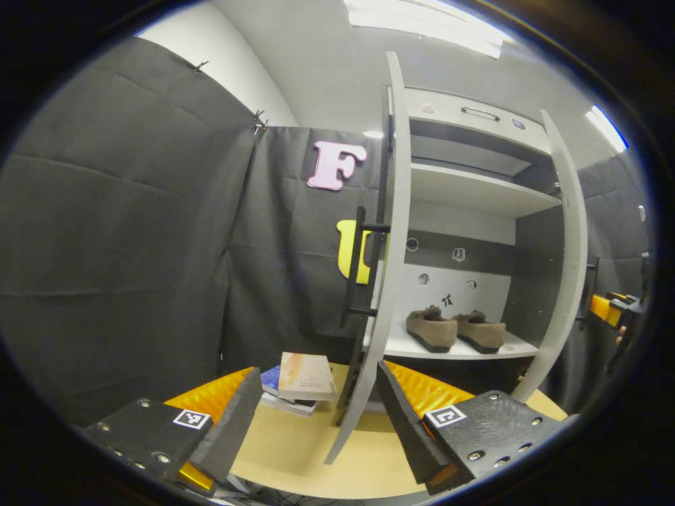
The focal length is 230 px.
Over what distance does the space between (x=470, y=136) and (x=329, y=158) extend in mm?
813

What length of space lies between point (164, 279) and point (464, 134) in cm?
115.2

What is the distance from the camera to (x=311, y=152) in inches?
44.01

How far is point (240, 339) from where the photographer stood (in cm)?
104.7

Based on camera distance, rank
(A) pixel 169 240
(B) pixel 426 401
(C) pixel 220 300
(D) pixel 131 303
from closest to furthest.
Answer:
(B) pixel 426 401 < (D) pixel 131 303 < (A) pixel 169 240 < (C) pixel 220 300

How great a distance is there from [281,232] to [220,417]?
1.056 metres

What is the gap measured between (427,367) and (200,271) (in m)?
1.024

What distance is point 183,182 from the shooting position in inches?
28.20

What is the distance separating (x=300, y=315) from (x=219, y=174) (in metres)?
0.880

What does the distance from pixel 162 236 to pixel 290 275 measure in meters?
0.620

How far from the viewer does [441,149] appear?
1.906 feet

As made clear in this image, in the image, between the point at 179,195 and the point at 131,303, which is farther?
the point at 179,195

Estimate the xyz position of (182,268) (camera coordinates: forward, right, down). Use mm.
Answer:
(755, -628, 72)

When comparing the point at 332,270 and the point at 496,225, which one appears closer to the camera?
the point at 496,225

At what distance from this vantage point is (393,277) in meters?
0.204

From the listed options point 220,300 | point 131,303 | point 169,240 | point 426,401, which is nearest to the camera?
point 426,401

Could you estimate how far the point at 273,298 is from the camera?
41.44 inches

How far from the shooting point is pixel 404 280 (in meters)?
0.734

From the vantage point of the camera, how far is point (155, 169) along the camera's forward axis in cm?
56.4

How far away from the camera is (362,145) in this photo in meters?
1.115

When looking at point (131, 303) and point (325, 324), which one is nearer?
point (131, 303)

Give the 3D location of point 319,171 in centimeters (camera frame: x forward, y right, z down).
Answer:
(111.3, -8.7, -48.7)

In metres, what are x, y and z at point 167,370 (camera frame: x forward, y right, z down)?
(0.617, -0.699, 0.572)
